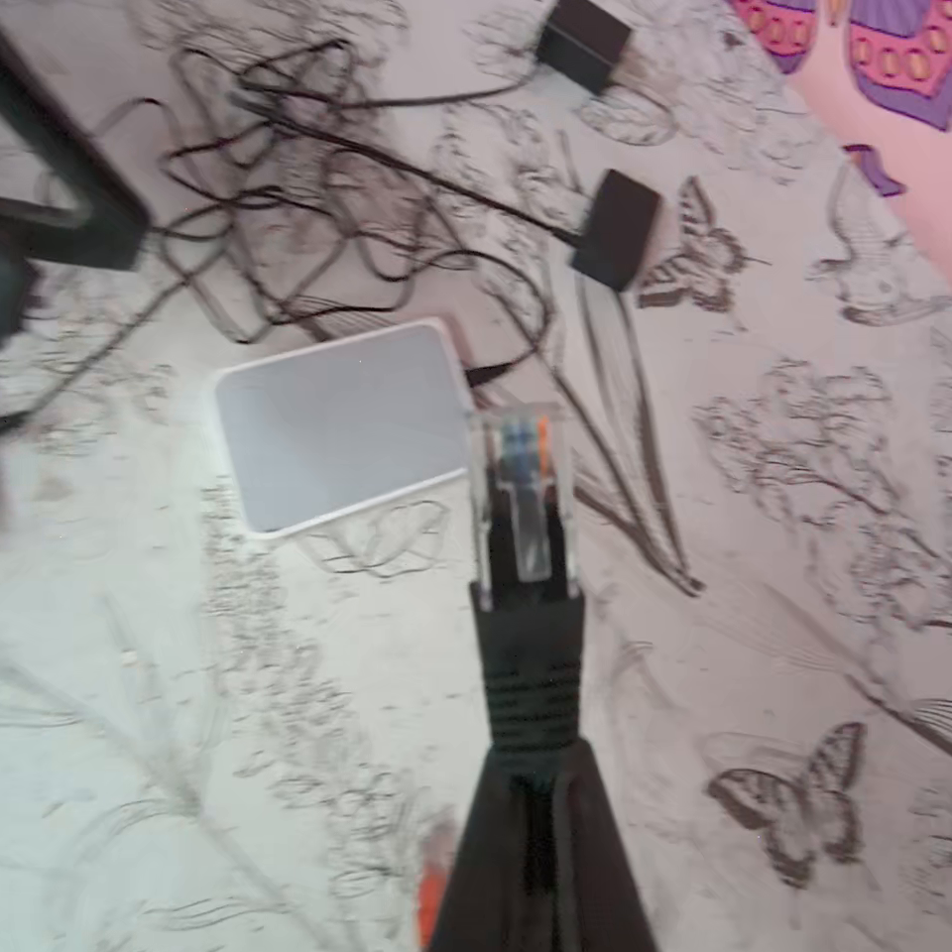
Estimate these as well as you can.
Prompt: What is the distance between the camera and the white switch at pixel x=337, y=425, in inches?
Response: 11.1 inches

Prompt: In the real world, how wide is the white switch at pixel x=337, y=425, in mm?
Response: 70 millimetres

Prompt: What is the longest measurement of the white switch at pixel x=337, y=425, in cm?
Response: 10.5 centimetres

